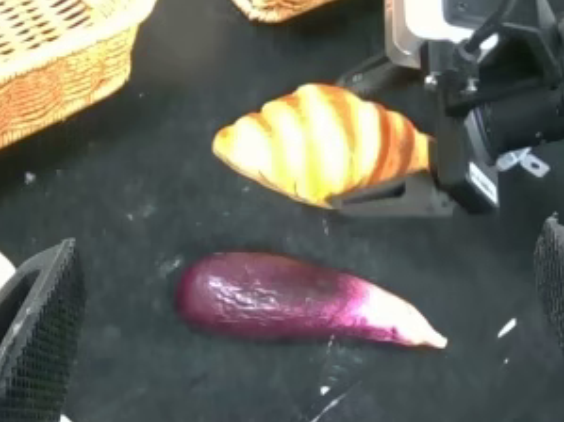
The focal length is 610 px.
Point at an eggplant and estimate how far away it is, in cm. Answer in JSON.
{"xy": [253, 294], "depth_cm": 31.6}
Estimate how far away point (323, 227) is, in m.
0.387
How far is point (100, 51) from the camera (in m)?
0.317
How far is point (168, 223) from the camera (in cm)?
34.8
